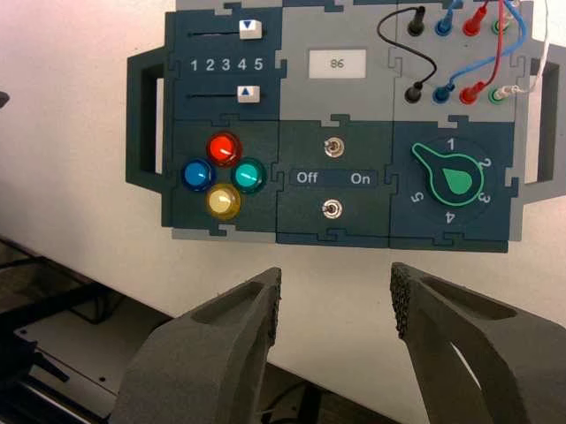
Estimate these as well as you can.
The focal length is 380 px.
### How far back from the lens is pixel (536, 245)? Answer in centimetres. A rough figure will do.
37 cm

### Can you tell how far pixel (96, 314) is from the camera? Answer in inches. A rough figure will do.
28 in

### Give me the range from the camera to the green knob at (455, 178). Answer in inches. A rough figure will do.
11 in

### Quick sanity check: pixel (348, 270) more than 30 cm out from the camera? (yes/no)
yes

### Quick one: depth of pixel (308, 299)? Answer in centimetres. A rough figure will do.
42 cm

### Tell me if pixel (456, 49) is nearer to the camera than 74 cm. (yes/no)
yes

